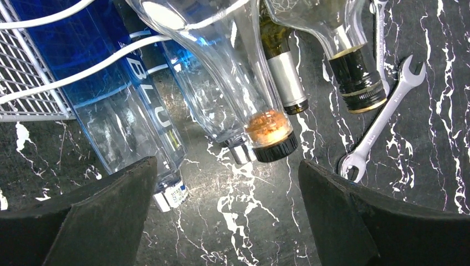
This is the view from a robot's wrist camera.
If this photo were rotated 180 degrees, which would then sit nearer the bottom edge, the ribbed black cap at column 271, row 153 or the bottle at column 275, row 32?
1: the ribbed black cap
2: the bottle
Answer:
2
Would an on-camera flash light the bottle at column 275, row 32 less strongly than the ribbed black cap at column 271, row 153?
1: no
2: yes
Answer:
2
